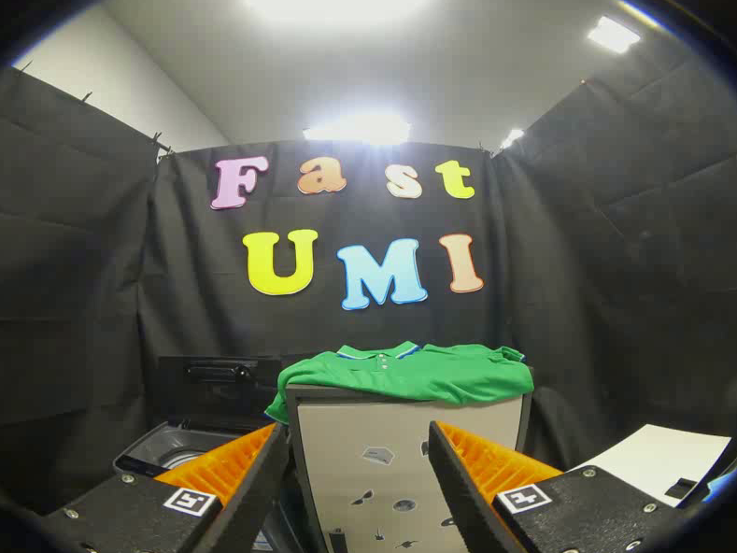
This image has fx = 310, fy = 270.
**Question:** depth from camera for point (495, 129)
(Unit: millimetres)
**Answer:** ~2816 mm.

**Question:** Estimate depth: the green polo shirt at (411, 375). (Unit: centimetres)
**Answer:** ~42.3 cm.

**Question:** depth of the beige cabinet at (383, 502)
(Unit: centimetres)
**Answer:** ~38.5 cm.

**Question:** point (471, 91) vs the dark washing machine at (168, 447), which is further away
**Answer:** Point (471, 91).

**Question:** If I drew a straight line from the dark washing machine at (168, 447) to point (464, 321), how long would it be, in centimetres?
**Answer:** ~115.0 cm.

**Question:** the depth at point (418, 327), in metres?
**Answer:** ~1.192 m.

